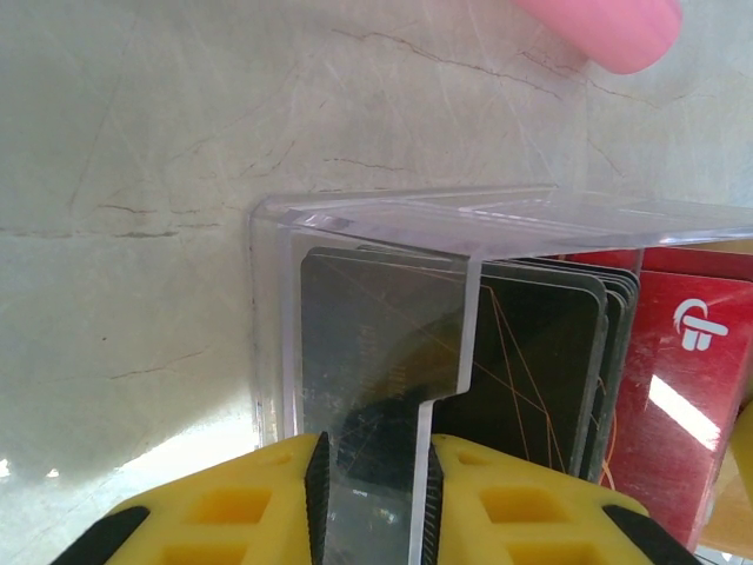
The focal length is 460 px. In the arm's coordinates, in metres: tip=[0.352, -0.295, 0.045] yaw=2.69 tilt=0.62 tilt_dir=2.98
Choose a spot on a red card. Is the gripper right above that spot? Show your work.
Red card: at (684, 381)
Going straight down, the gripper lands at: (373, 458)
Error right in the image ≈ 0.054 m
Error up in the image ≈ 0.015 m
Image right, in the arm's axes = (cos(yaw), sin(yaw)) = (cos(2.69), sin(2.69)) = (-0.900, 0.436)
Image up, in the arm's axes = (-sin(yaw), cos(yaw)) = (-0.436, -0.900)
Move = error right · image right + error up · image up = 0.054 · (-0.900, 0.436) + 0.015 · (-0.436, -0.900) = (-0.055, 0.010) m
New position = tip + move = (0.352, -0.295) + (-0.055, 0.010) = (0.297, -0.285) m
Distance to move = √((-0.055)² + 0.010²) = 0.056 m
Lined up (within 0.02 m)? 0.056 ≥ 0.02, so no
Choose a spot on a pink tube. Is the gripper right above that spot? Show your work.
Pink tube: at (626, 35)
Going straight down, the gripper lands at: (373, 458)
Error right in the image ≈ 0.077 m
Error up in the image ≈ 0.086 m
Image right, in the arm's axes = (cos(yaw), sin(yaw)) = (cos(2.69), sin(2.69)) = (-0.900, 0.436)
Image up, in the arm's axes = (-sin(yaw), cos(yaw)) = (-0.436, -0.900)
Move = error right · image right + error up · image up = 0.077 · (-0.900, 0.436) + 0.086 · (-0.436, -0.900) = (-0.107, -0.044) m
New position = tip + move = (0.352, -0.295) + (-0.107, -0.044) = (0.245, -0.339) m
Distance to move = √((-0.107)² + (-0.044)²) = 0.116 m
Lined up (within 0.02 m)? 0.116 ≥ 0.02, so no
